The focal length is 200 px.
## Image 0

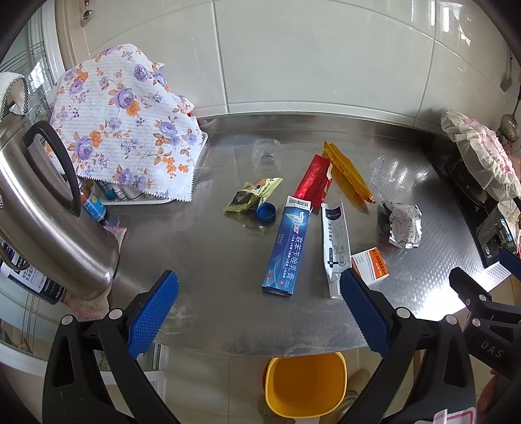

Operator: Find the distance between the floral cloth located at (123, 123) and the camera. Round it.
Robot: about 12 inches
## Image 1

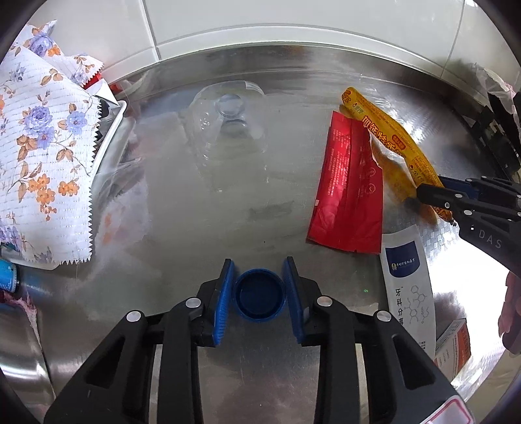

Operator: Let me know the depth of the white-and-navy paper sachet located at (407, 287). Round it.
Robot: about 4 inches
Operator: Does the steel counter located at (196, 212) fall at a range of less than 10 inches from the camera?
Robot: yes
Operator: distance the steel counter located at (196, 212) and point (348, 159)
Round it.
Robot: about 5 inches
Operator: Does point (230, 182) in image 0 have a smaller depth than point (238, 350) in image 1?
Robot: no
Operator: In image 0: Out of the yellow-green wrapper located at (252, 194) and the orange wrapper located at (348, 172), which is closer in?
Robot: the yellow-green wrapper
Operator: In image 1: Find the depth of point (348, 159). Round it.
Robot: about 6 inches
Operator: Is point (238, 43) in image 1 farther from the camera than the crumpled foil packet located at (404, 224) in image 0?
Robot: no
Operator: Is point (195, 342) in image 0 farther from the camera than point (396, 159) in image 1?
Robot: yes
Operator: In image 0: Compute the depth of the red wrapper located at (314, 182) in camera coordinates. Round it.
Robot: about 14 inches
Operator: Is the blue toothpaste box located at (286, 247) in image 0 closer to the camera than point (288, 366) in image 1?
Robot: no
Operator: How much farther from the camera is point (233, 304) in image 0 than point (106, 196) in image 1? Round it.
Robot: 3 inches
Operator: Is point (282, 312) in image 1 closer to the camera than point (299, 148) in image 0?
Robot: yes
